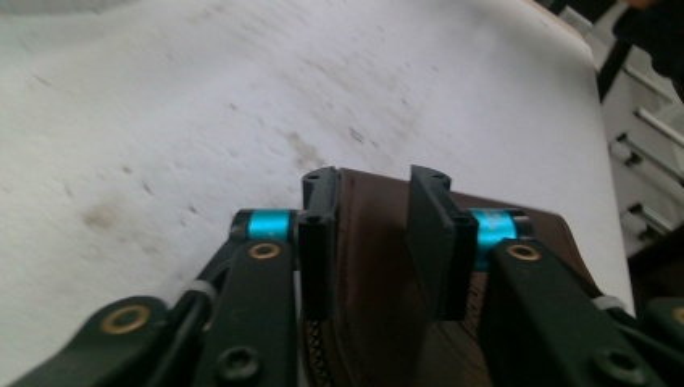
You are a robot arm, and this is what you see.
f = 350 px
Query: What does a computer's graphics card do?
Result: It processes and renders the images shown on the screen.
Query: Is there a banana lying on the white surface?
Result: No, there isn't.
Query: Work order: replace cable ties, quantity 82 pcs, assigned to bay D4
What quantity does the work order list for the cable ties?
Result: 82 pcs
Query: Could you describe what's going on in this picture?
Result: A black two-fingered gripper with shiny blue parts is poised over a dark brown, leathery item with stitching. It rests on a white surface marked with smudges and specks. Some grey and dark furnishings are visible off to the right.
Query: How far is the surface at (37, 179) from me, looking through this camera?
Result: 104 mm
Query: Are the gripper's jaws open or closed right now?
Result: The jaws are open, with a gap between them.
